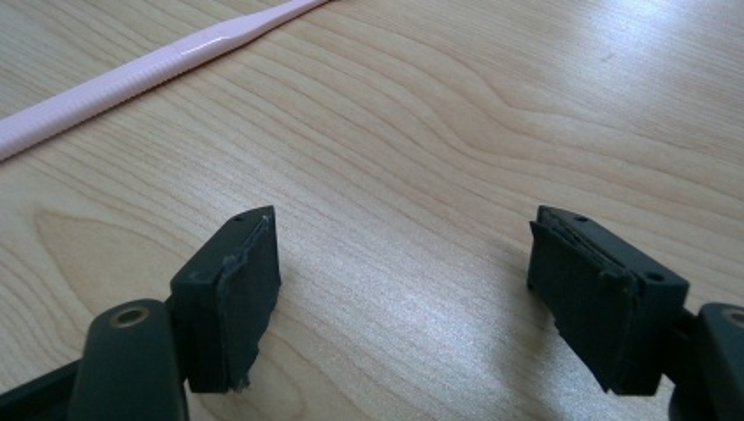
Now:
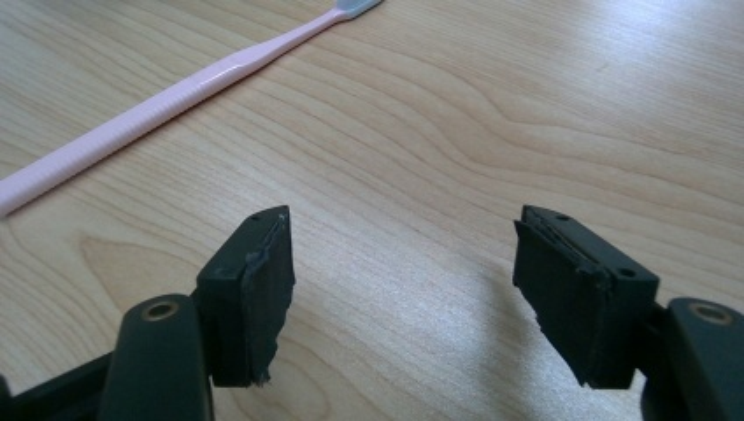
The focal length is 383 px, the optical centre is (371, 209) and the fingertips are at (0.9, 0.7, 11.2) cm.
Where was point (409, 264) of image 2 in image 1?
[399, 252]
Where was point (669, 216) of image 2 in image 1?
[675, 211]
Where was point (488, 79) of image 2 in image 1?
[489, 64]
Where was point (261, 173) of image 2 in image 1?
[242, 150]
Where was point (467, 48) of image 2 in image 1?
[468, 32]
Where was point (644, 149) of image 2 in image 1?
[650, 142]
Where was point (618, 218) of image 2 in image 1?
[623, 211]
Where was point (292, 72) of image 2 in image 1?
[281, 47]
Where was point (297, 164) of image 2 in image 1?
[282, 141]
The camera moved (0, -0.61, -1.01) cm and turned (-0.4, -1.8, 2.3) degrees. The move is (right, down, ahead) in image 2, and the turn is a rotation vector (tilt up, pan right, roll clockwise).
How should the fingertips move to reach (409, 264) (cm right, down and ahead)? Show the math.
In image 1: (399, 252)
Lens distortion: small
Corrected for the turn = (399, 252) rotated by (0.4, 1.8, -2.3) degrees = (413, 248)
Disparity in y = 248 − 264 = -16 px
Pixels from centre = 248 − 209 = 39 px
Depth = (focal length × move down − pixels from centre × move ahead) / disparity = (383 × (-0.61) − 39 × (-1.01)) / (-16) = (-233.63 − (-39.39)) / (-16) = -194.24 / (-16) = 12.1 cm
Right of the camera = (x − centre x) × depth / focal length = (409 − 371) × 12.1 / 383 = 1.2 cm
Down from the camera = (y − centre y) × depth / focal length = (264 − 209) × 12.1 / 383 = 1.7 cm
Offset = (right, down, depth) − fingertips = (1.2, 1.7, 12.1) − (0.9, 0.7, 11.2) = (0.3, 1.0, 0.9) cm
Between the fingers? maybe
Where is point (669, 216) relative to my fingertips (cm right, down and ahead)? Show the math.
In image 1: (675, 211)
Lens distortion: small
Corrected for the turn = (675, 211) rotated by (0.4, 1.8, -2.3) degrees = (695, 196)
Disparity in x = 695 − 669 = 26 px
Pixels from centre = 695 − 371 = 324 px
Depth = (focal length × move right − pixels from centre × move ahead) / disparity = (383 × 0 − 324 × (-1.01)) / 26 = (0 − (-327.24)) / 26 = 327.24 / 26 = 12.6 cm
Right of the camera = (x − centre x) × depth / focal length = (669 − 371) × 12.6 / 383 = 9.8 cm
Down from the camera = (y − centre y) × depth / focal length = (216 − 209) × 12.6 / 383 = 0.2 cm
Offset = (right, down, depth) − fingertips = (9.8, 0.2, 12.6) − (0.9, 0.7, 11.2) = (8.9, -0.5, 1.4) cm
Between the fingers? no
